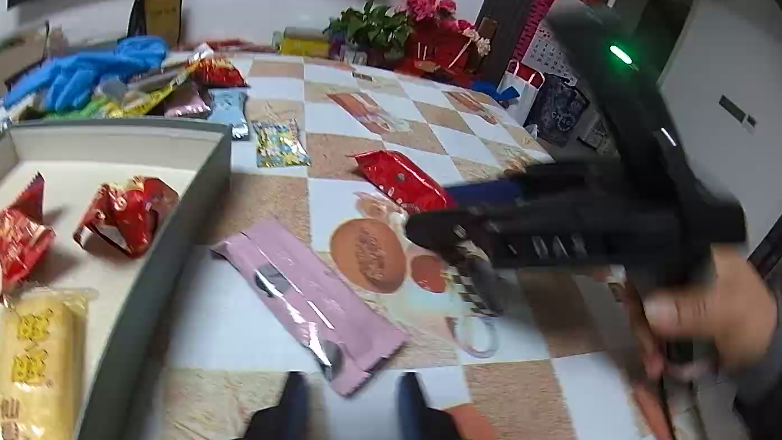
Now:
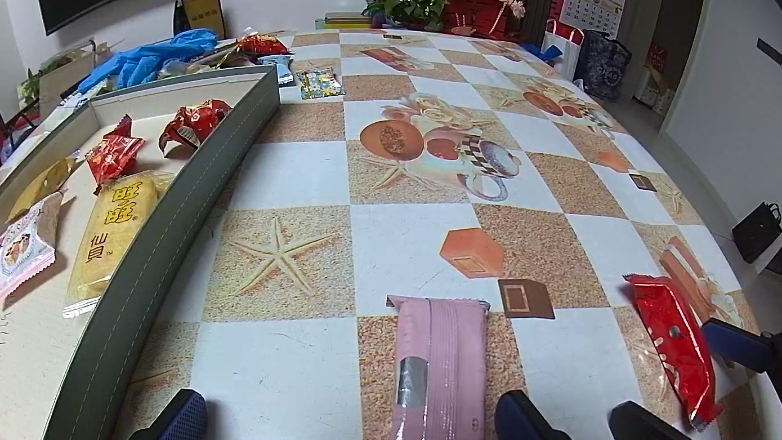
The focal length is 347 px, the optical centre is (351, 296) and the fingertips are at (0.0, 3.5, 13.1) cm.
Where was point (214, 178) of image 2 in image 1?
[148, 315]
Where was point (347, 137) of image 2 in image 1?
[314, 245]
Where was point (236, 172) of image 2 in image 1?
[173, 294]
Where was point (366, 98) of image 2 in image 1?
[335, 175]
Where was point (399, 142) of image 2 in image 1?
[378, 261]
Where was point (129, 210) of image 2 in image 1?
[41, 366]
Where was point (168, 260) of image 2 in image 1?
out of view
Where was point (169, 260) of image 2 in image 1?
out of view
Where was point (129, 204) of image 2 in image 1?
[39, 352]
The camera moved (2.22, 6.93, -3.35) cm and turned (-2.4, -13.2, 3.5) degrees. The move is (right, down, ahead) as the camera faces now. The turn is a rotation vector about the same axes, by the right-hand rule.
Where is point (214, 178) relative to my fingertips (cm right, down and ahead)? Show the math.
Same point in image 1: (148, 315)
Lens distortion: too large to triangulate
Depth by eye ≈ 15.9 cm
Right of the camera ≈ -6.9 cm
Down from the camera ≈ -6.0 cm
Offset = (right, down, depth) - fingertips = (-6.9, -6.0, 15.9) - (0.0, 3.5, 13.1) = (-6.9, -9.5, 2.8) cm
Would the fingertips close on that exact spot? no
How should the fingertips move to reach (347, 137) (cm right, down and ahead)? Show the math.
Same point in image 1: (314, 245)
Lens distortion: too large to triangulate
Depth by eye ≈ 20.5 cm
Right of the camera ≈ -0.2 cm
Down from the camera ≈ -10.1 cm
Offset = (right, down, depth) - fingertips = (-0.2, -10.1, 20.5) - (0.0, 3.5, 13.1) = (-0.2, -13.6, 7.4) cm
Would the fingertips close on that exact spot? no
